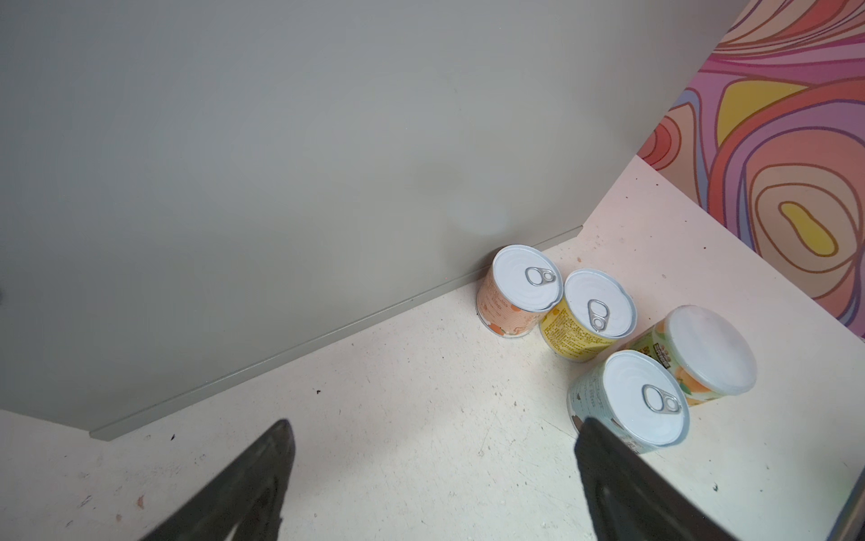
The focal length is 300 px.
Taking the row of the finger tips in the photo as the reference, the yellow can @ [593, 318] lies above it.
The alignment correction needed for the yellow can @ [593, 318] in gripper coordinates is 16 centimetres right and 9 centimetres down.
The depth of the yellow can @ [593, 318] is 29 centimetres.
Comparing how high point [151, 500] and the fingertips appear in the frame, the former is lower.
